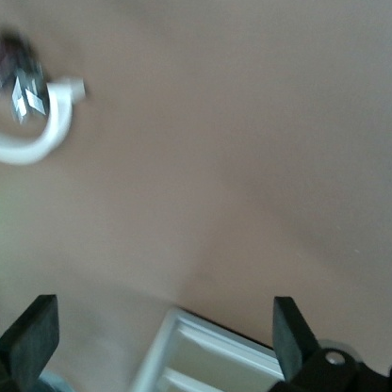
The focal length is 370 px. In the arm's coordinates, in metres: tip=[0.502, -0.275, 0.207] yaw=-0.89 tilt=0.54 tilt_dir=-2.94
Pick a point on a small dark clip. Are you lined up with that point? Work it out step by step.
Small dark clip: pixel (15, 88)
Spot straight below the gripper: (236, 126)
Gap right in the picture ~ -0.217 m
Gap up in the picture ~ 0.029 m
Picture right, in the arm's axes = (cos(yaw), sin(yaw)) = (cos(-0.89), sin(-0.89)) = (0.629, -0.777)
Picture up, in the arm's axes = (-sin(yaw), cos(yaw)) = (0.777, 0.629)
Move = gap right * picture right + gap up * picture up = -0.217 * (0.629, -0.777) + 0.029 * (0.777, 0.629) = (-0.114, 0.187) m
Goal = tip + move = (0.502, -0.275) + (-0.114, 0.187) = (0.388, -0.088) m
Length of the move = sqrt((-0.114)**2 + 0.187**2) = 0.219 m
Lined up (within 0.02 m)? 0.219 >= 0.02, so no
